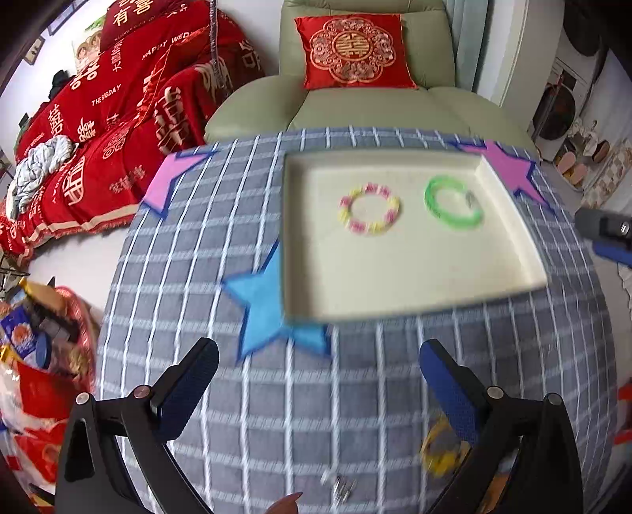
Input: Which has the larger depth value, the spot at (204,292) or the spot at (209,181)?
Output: spot at (209,181)
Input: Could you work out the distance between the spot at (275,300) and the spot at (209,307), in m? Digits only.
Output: 0.069
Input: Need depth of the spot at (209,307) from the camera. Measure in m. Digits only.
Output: 0.226
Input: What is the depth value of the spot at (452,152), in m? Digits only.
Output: 0.275
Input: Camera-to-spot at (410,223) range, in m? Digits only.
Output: 0.253
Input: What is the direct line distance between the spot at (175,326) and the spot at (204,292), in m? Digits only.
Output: 0.049
